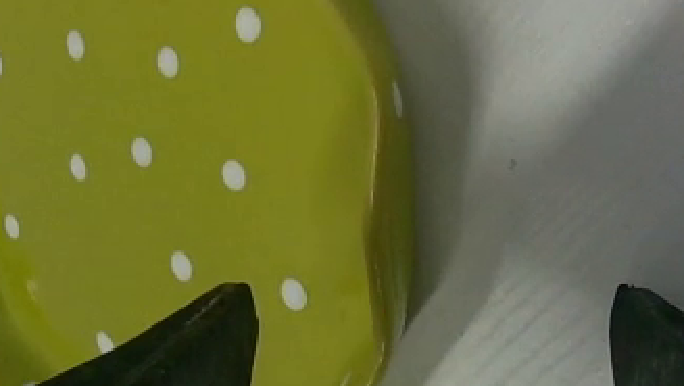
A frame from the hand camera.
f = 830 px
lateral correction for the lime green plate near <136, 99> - left by 0.072 m
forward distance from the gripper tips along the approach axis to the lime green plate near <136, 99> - 0.066 m
